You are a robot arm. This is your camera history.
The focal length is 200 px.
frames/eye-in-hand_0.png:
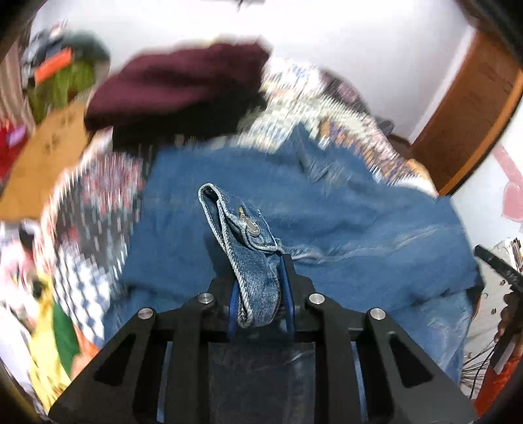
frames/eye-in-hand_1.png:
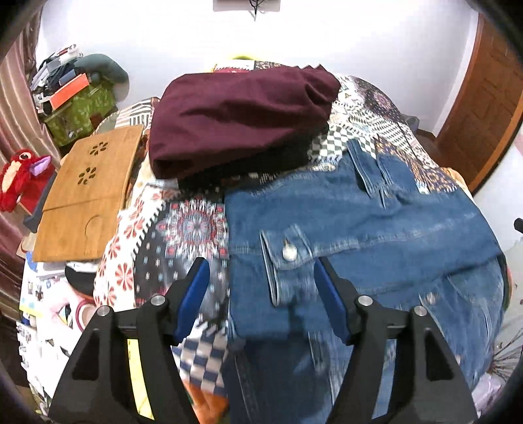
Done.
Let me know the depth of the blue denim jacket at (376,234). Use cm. around 25.1 centimeters
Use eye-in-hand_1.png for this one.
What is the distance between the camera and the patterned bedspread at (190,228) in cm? around 24.8 centimeters
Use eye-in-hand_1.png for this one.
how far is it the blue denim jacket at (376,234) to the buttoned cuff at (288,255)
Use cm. around 13.7 centimeters
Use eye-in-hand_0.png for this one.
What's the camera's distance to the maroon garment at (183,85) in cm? around 21.4 centimeters
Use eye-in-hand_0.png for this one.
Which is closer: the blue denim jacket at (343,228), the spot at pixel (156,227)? the spot at pixel (156,227)
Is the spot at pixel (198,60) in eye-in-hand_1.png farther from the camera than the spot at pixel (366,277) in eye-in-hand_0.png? yes
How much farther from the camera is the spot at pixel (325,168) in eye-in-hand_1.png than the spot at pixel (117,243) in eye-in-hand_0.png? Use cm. 15.5 centimeters
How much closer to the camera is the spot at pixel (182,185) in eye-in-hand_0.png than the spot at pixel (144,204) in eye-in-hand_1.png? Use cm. 4.8 centimeters
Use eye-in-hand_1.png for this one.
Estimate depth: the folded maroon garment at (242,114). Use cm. around 22.4 centimeters
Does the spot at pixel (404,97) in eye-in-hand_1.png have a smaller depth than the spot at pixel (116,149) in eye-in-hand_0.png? no
